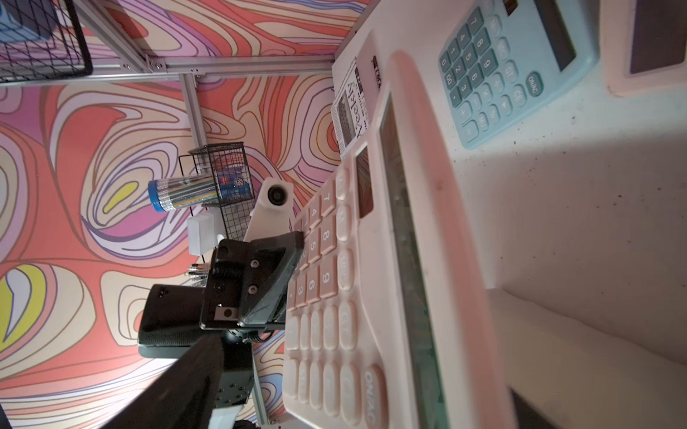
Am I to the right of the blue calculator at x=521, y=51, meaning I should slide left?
No
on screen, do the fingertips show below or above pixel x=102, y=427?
Above
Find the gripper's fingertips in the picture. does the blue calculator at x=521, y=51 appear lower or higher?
Higher
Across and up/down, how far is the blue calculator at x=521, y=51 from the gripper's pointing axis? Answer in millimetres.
156 millimetres to the right and 112 millimetres up
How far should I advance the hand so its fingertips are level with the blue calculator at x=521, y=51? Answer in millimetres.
Around 175 millimetres
